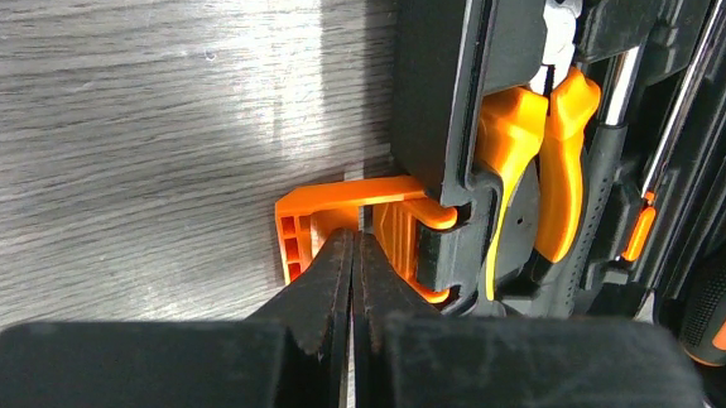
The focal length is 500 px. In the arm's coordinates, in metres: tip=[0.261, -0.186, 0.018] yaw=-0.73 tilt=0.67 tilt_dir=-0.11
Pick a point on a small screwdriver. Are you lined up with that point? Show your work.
Small screwdriver: pixel (722, 307)
Where the gripper would land, going straight down: (337, 227)
Gap right in the image ≈ 0.168 m
Gap up in the image ≈ -0.069 m
Image right, in the arm's axes = (cos(yaw), sin(yaw)) = (cos(-0.73), sin(-0.73)) = (0.745, -0.667)
Image up, in the arm's axes = (-sin(yaw), cos(yaw)) = (0.667, 0.745)
Move = gap right × image right + gap up × image up = 0.168 × (0.745, -0.667) + (-0.069) × (0.667, 0.745) = (0.079, -0.163) m
Goal = tip + move = (0.261, -0.186) + (0.079, -0.163) = (0.340, -0.349) m
Length of the move = √(0.079² + (-0.163)²) = 0.181 m
Lined up (within 0.02 m)? 0.181 ≥ 0.02, so no
